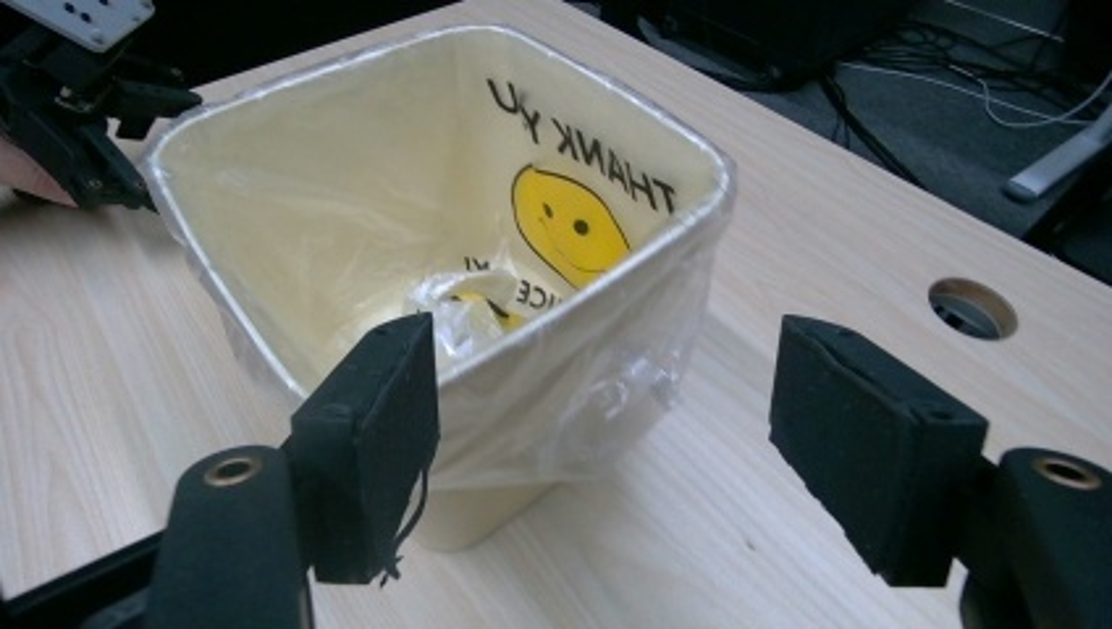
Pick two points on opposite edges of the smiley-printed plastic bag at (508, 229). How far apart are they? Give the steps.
Real span ≈ 16.0 cm
Edges: (256, 372), (687, 129)
Apparent span = √((687 − 256)² + (372 − 129)²) = 495 px
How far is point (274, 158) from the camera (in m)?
0.23
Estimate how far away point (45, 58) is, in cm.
30.8
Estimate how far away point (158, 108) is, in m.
0.39
